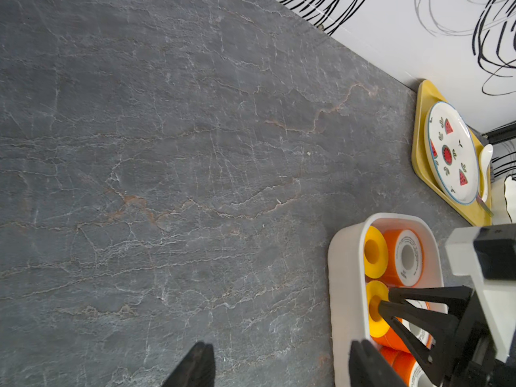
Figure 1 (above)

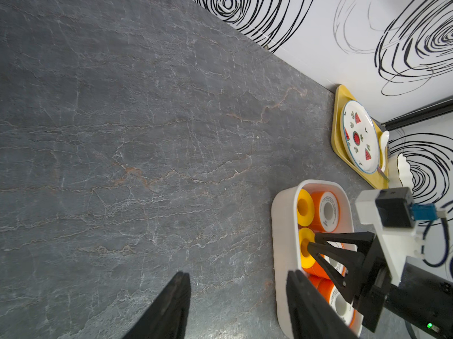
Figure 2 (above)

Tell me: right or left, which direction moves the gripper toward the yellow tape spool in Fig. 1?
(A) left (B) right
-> (B)
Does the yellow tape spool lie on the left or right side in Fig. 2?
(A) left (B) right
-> (B)
